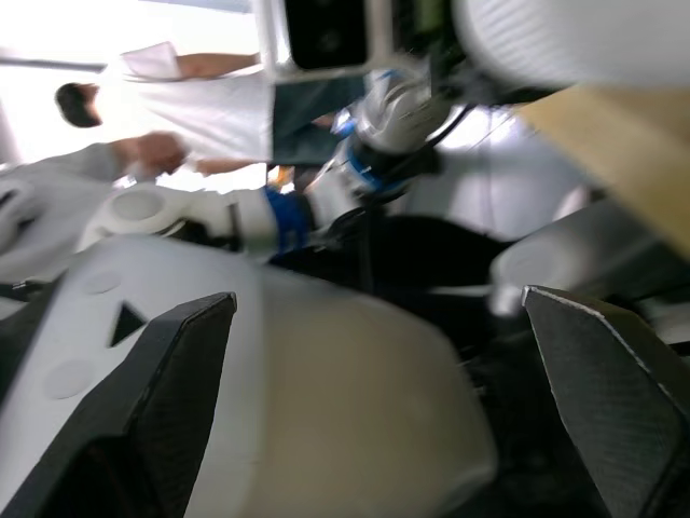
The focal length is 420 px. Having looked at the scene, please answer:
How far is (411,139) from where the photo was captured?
1.050 feet

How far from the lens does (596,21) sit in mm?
115

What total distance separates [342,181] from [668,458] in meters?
0.333

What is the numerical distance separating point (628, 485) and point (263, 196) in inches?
13.23

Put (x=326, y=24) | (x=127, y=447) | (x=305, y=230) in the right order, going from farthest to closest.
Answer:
1. (x=305, y=230)
2. (x=326, y=24)
3. (x=127, y=447)

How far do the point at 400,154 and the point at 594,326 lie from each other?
275mm

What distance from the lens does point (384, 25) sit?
5.54 inches

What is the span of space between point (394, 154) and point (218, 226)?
151 mm

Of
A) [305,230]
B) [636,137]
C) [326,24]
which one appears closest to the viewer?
[326,24]

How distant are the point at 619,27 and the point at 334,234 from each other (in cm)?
28.5

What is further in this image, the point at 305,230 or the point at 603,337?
the point at 305,230

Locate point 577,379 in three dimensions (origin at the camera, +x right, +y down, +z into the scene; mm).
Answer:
(45, 24, 81)

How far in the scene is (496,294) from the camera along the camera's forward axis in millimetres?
420

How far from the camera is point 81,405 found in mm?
63

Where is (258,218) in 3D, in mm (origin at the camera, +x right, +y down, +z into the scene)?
(-73, -34, 354)

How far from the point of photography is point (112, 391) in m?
0.064

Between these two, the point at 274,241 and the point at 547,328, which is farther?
the point at 274,241

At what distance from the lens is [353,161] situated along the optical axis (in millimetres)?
357

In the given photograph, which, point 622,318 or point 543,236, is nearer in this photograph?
point 622,318

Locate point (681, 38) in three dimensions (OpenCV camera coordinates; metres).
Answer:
(0.090, -0.059, 0.110)

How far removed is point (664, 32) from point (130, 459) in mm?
155

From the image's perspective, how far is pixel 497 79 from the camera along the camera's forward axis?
159mm

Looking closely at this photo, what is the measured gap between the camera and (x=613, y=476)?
69mm
